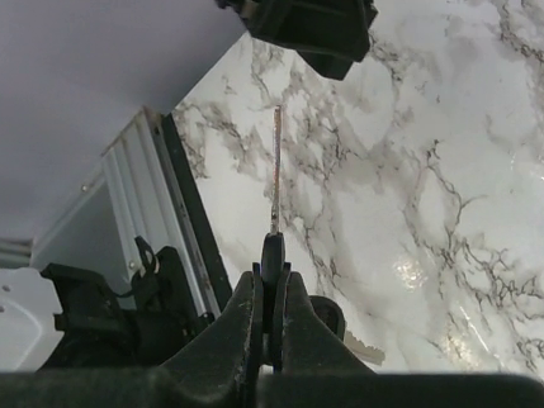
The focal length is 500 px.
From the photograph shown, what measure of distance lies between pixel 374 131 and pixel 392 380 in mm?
376

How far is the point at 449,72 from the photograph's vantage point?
1.196ft

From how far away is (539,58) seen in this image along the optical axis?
324 mm

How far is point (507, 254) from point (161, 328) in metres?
0.291

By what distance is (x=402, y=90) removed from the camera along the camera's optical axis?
1.270ft

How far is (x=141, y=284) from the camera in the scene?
526 millimetres

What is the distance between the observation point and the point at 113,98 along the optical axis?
58.9cm

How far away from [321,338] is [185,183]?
0.460 metres

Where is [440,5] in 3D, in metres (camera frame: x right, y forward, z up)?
(0.131, 0.383, 0.154)

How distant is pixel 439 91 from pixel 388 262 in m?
0.133

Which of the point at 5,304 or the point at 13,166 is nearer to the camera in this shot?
the point at 5,304

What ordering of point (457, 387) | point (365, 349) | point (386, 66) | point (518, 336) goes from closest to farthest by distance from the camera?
point (457, 387) → point (518, 336) → point (365, 349) → point (386, 66)

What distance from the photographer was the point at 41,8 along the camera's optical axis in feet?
1.569

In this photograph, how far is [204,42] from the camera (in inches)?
22.21

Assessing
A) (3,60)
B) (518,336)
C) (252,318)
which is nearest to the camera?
(252,318)

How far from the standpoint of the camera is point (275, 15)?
0.245 metres

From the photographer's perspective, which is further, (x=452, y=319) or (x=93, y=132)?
(x=93, y=132)

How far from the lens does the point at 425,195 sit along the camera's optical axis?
1.162 feet

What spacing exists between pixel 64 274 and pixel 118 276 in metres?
0.183

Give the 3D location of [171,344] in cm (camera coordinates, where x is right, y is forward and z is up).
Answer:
(-8.8, 44.1, -12.4)

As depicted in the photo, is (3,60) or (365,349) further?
(3,60)

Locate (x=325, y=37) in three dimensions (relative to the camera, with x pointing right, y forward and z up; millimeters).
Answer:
(30, 282, 94)

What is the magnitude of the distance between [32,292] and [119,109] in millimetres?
305
